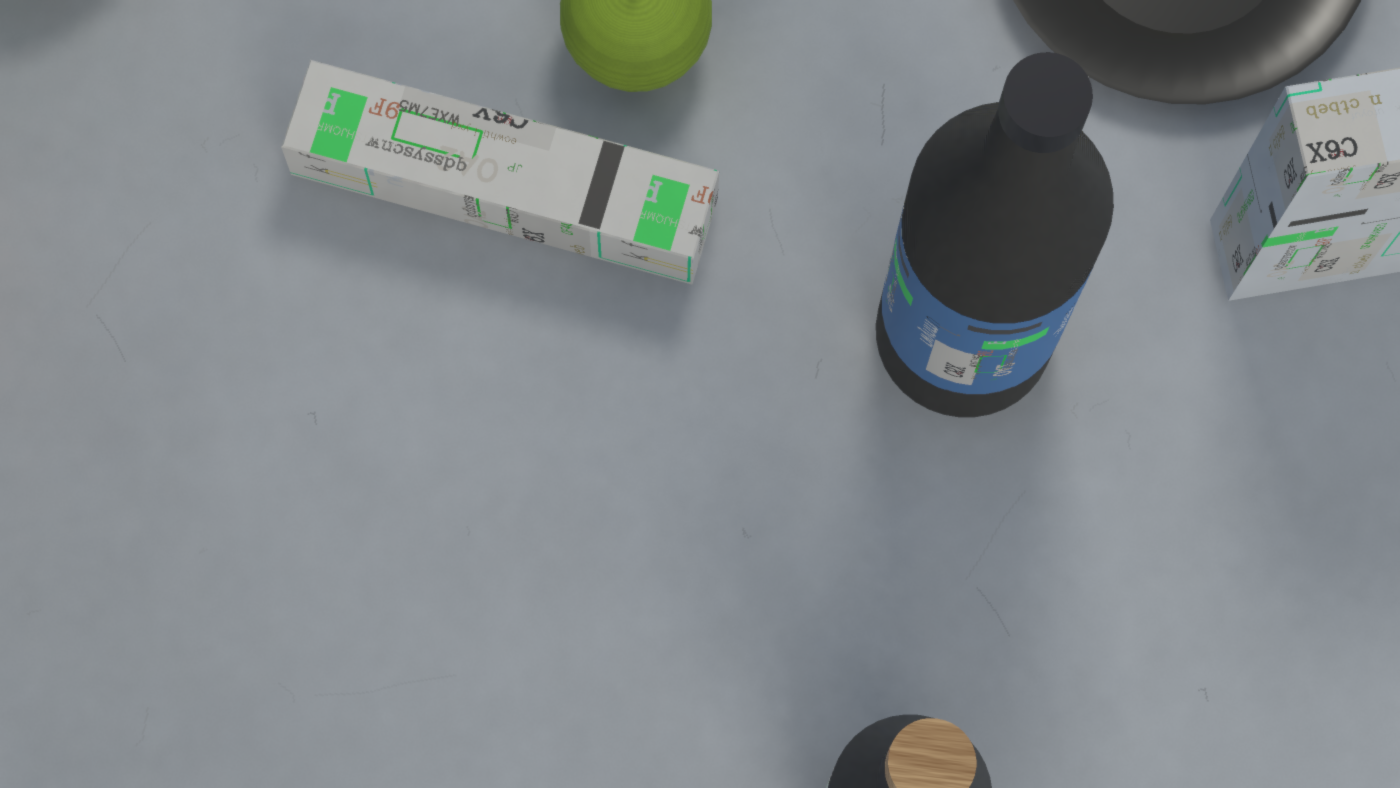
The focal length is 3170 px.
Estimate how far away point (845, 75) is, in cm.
138.0
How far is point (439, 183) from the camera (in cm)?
132.5
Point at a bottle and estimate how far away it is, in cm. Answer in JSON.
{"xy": [995, 243], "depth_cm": 114.1}
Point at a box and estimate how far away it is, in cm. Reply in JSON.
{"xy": [501, 171], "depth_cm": 132.6}
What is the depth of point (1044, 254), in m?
1.146
